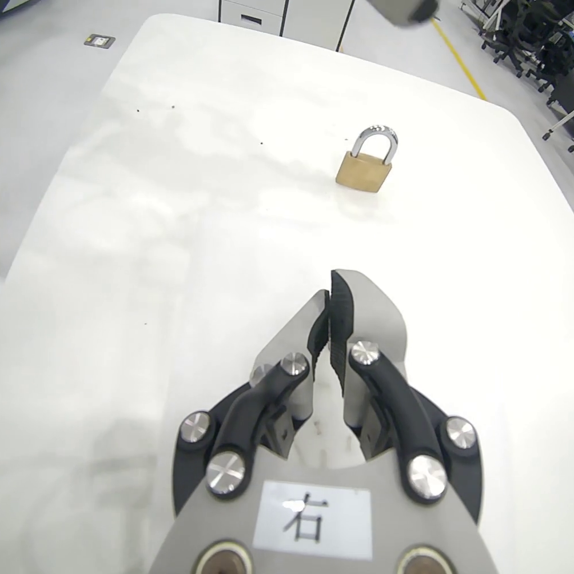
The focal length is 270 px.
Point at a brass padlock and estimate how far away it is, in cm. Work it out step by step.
Location: (364, 172)
Opposite edges: (357, 189), (382, 126)
Apparent size = √((382 - 357)² + (189 - 126)²) = 68 px
True size ≈ 6.0 cm
Depth = focal length × true size / apparent size = 270 × 6.0 / 68 = 23.8 cm
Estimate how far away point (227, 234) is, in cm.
20.9
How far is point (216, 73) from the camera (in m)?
0.30
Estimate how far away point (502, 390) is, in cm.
20.5
